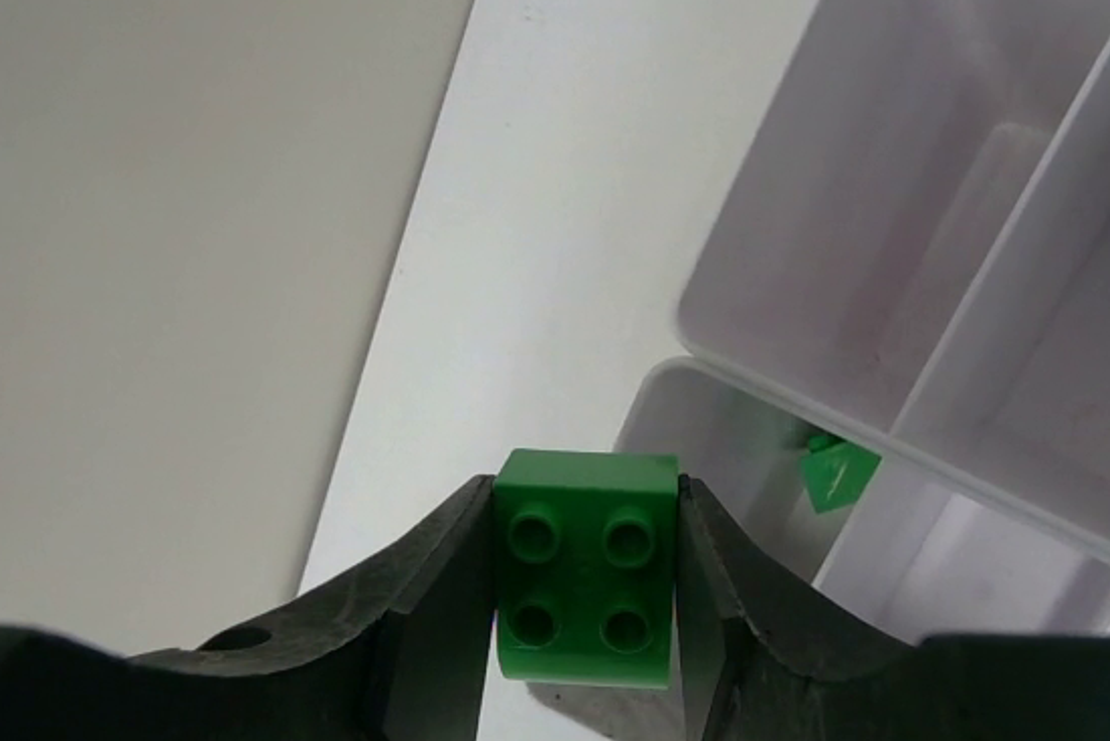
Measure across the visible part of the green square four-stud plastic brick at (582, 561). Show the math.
Actual size ≈ 3.9 cm
Endpoints: (577, 680), (587, 454)
Size in pixels = √((587 − 577)² + (680 − 454)²) = 226 px
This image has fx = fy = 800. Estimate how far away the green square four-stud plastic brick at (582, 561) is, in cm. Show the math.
Depth = focal length × actual size / size in pixels = 800 × 3.9 / 226 = 13.8 cm
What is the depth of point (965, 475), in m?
0.159
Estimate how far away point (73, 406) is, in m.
0.330
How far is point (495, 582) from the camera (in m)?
0.135
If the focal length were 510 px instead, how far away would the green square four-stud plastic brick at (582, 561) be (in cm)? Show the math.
Depth = focal length × actual size / size in pixels = 510 × 3.9 / 226 = 8.8 cm
